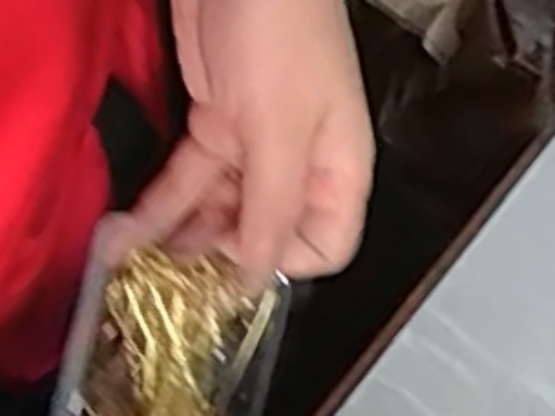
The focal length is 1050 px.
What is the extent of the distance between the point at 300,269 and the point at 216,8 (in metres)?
0.093

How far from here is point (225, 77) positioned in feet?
1.060

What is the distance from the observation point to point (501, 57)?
0.645m

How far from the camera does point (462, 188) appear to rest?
0.691m

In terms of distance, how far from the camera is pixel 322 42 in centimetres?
32.2

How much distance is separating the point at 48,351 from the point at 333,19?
209 mm

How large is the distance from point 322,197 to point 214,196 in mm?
44

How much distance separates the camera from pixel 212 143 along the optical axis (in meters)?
0.368

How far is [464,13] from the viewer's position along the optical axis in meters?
0.651

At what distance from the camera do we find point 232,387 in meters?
0.361

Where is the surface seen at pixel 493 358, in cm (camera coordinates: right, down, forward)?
(6.7, 4.7, 32.5)

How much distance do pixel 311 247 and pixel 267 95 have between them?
0.200ft

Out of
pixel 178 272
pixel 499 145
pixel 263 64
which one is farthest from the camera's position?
pixel 499 145

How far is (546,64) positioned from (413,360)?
0.406 m

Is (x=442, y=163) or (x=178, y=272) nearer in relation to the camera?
(x=178, y=272)

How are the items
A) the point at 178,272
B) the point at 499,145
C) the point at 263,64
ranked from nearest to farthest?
the point at 263,64 < the point at 178,272 < the point at 499,145

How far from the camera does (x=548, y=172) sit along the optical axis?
331mm

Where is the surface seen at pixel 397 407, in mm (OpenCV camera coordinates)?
(37, 61, 323)

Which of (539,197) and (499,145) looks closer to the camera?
(539,197)

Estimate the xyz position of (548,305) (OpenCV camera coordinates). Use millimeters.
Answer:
(85, 31, 328)

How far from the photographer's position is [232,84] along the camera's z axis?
1.058 feet

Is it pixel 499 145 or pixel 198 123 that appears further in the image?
pixel 499 145

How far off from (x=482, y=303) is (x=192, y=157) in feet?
0.373
